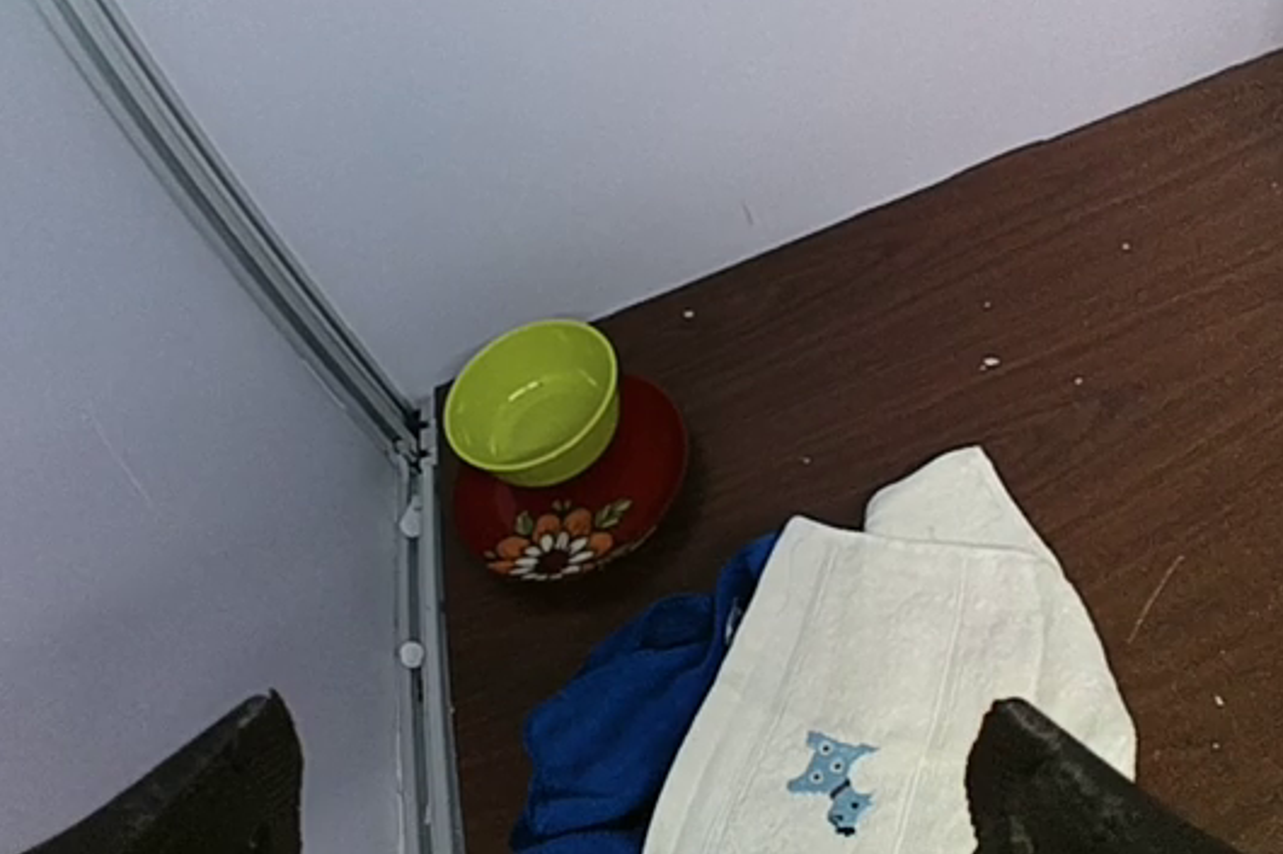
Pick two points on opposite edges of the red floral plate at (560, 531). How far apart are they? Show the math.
True span ≈ 14.8 cm
Opposite edges: (472, 549), (687, 432)
Apparent span = √((687 - 472)² + (549 - 432)²) = 245 px
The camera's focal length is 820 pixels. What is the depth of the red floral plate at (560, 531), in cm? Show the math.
Depth = focal length · true span / apparent span = 820 · 14.8 / 245 = 49.5 cm
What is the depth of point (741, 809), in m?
0.28
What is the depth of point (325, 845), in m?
0.33
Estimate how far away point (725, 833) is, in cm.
27.8
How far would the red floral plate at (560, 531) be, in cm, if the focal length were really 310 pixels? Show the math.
Depth = focal length · true span / apparent span = 310 · 14.8 / 245 = 18.7 cm
